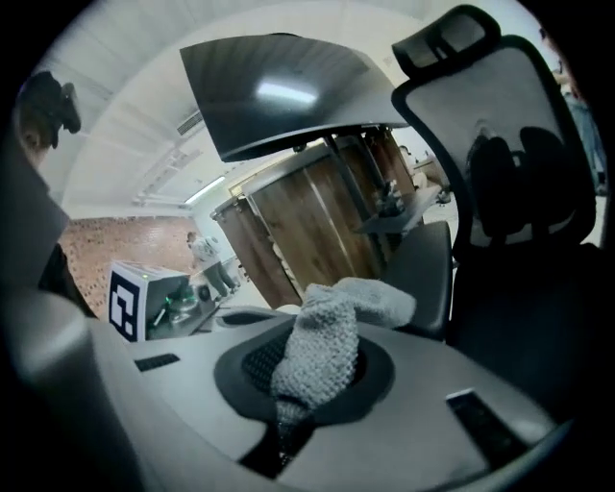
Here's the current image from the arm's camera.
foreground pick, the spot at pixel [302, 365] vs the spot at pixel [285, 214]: The spot at pixel [302, 365]
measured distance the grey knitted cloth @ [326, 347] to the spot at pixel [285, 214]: 82 centimeters
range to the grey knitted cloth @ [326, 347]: 7 centimeters
